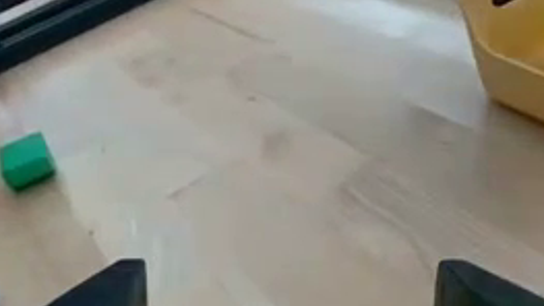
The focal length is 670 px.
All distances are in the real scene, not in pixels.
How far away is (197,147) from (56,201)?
9.0 cm

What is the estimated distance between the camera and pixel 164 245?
1.105 ft

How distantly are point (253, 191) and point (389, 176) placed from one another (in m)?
0.071

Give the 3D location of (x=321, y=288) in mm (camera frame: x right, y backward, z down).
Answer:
(20, -286, 57)

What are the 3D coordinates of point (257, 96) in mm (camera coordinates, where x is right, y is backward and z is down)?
(-10, -439, -37)

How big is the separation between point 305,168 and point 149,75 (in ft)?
0.648

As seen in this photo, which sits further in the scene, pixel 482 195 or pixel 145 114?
pixel 145 114

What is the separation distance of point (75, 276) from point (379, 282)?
153 millimetres

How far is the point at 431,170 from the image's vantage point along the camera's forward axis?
33.3cm

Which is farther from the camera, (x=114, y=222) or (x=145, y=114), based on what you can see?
(x=145, y=114)

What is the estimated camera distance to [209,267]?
31.4 centimetres

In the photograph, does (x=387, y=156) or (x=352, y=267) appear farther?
(x=387, y=156)

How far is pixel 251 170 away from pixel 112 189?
3.37 inches

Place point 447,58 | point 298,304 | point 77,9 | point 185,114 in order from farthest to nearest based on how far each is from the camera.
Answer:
point 77,9
point 185,114
point 447,58
point 298,304

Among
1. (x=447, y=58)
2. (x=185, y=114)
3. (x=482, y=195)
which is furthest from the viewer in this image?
(x=185, y=114)

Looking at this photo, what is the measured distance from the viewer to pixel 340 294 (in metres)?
0.281

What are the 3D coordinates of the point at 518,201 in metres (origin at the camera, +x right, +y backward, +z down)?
(0.107, -0.301, 0.021)

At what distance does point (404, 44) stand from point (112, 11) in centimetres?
31.4

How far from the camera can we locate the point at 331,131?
384 mm

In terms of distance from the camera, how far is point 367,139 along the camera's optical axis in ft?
1.207

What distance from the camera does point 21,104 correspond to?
52.9 centimetres

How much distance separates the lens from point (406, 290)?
27.4cm

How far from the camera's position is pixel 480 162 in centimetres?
32.9
